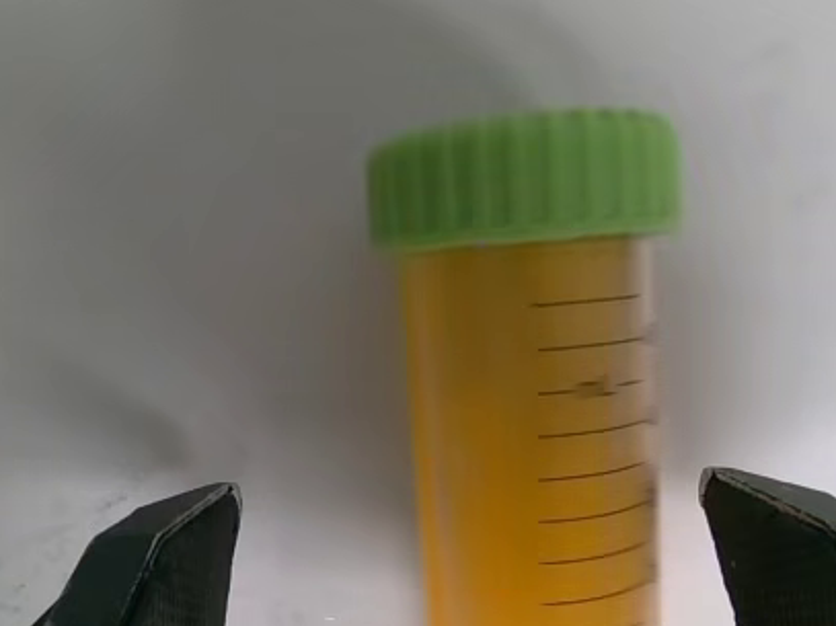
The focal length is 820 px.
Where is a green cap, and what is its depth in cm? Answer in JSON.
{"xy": [563, 173], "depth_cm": 7.9}
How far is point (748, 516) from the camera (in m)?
0.09
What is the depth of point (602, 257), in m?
0.08
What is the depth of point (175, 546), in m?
0.08
